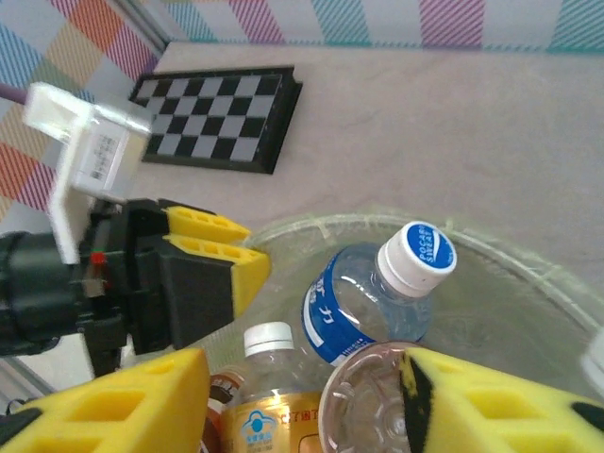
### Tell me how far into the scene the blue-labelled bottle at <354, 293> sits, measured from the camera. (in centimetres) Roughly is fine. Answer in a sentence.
The z-distance from the camera to the blue-labelled bottle at <354, 293> is 19 cm.

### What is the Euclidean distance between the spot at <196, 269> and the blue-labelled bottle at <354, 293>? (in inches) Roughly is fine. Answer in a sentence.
A string stretched from the spot at <196, 269> to the blue-labelled bottle at <354, 293> would measure 3 in.

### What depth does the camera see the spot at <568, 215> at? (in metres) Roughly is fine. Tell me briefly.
The spot at <568, 215> is at a depth of 0.42 m.

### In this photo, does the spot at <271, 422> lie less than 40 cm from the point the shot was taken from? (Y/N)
Y

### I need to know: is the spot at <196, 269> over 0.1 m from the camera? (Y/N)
Y

